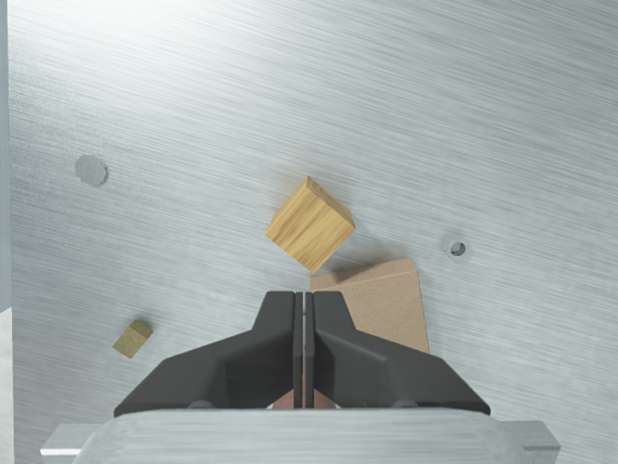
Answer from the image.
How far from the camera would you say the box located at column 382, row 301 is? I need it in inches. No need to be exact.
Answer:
10 inches
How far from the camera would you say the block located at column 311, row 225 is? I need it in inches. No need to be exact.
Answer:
8 inches
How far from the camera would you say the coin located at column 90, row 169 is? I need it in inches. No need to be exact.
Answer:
9 inches
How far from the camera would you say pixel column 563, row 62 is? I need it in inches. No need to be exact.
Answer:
8 inches
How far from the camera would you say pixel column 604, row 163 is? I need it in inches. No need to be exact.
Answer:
9 inches
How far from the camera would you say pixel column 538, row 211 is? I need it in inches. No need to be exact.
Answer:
9 inches
